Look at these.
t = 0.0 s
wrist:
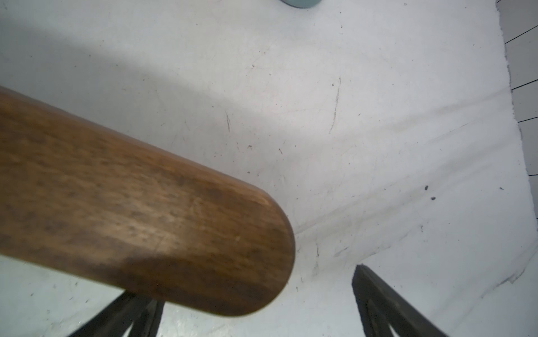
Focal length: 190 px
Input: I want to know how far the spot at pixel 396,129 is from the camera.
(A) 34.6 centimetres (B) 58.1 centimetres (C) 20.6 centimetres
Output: (C) 20.6 centimetres
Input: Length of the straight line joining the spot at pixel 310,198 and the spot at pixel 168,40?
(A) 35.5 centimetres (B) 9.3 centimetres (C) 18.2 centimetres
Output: (C) 18.2 centimetres
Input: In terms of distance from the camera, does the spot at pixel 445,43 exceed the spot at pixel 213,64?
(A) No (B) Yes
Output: (B) Yes
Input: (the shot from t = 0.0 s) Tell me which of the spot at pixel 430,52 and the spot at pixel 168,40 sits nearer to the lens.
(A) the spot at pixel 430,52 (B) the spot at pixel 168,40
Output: (B) the spot at pixel 168,40
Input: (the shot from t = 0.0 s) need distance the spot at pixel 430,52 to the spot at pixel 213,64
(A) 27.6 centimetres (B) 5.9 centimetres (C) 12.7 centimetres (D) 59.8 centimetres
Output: (A) 27.6 centimetres
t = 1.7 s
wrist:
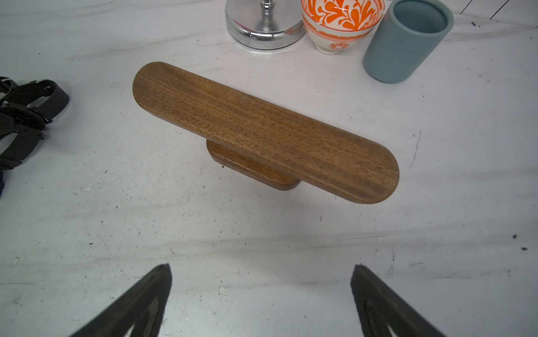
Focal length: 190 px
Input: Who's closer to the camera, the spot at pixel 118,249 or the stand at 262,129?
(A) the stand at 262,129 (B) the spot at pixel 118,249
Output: (A) the stand at 262,129
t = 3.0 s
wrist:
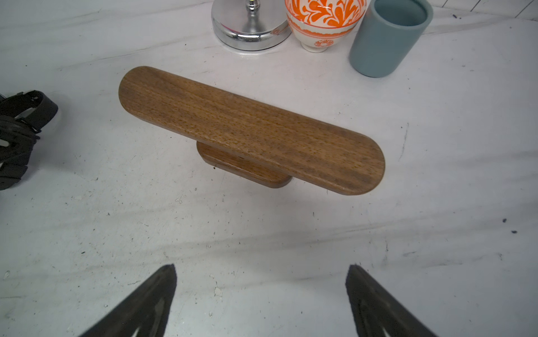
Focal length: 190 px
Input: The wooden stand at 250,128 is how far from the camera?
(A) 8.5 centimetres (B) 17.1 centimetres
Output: (B) 17.1 centimetres
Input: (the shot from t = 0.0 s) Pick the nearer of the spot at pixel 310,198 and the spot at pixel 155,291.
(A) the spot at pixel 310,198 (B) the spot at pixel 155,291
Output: (B) the spot at pixel 155,291
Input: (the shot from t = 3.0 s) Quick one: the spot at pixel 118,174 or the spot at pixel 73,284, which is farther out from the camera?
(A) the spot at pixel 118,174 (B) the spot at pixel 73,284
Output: (A) the spot at pixel 118,174
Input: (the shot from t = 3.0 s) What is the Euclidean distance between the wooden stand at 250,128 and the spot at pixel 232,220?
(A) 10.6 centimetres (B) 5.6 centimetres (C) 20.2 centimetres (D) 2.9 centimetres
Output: (A) 10.6 centimetres
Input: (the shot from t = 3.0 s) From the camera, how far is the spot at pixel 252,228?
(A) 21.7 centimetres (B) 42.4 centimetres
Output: (A) 21.7 centimetres
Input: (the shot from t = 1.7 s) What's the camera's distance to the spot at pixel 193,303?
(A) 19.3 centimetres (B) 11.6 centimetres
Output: (A) 19.3 centimetres
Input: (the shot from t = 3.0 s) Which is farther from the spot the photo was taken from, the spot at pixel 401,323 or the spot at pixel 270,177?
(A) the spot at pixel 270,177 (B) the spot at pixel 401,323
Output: (A) the spot at pixel 270,177
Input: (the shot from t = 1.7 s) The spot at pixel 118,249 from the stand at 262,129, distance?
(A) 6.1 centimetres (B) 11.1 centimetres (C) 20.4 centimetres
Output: (C) 20.4 centimetres
